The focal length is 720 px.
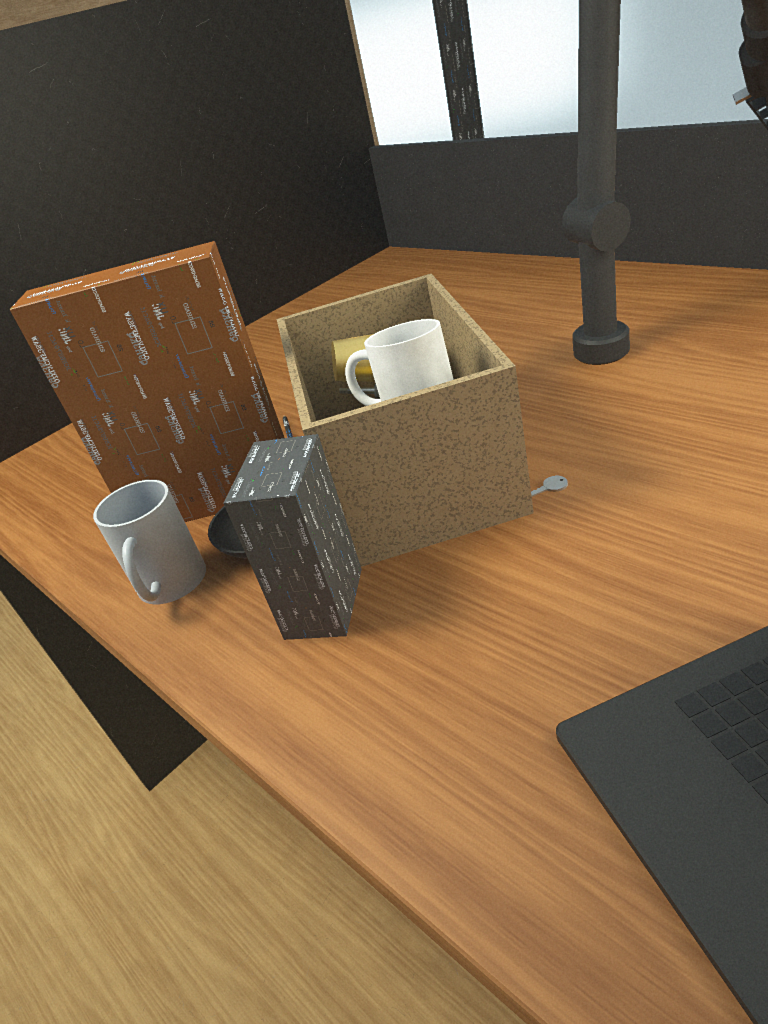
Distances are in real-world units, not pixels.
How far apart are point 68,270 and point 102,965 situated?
1199mm

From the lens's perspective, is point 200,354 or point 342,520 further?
point 200,354

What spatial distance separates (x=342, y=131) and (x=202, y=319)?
2.913 ft

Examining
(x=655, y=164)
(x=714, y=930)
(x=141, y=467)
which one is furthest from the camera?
(x=655, y=164)

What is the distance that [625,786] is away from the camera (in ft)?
1.565

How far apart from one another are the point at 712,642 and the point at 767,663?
0.047m

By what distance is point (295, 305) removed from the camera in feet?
4.663

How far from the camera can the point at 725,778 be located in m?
0.466

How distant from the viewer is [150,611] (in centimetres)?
75.5

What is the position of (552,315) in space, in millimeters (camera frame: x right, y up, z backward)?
(263, 307, -1118)

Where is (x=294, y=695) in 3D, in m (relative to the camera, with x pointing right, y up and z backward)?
(-0.078, -0.159, -0.620)

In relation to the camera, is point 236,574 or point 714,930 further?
point 236,574

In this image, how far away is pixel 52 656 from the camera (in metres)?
1.298

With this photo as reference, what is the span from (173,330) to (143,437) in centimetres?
13.4

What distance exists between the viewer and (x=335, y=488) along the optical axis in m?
0.672

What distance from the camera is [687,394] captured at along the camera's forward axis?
33.73 inches

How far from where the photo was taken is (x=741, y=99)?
0.855 meters
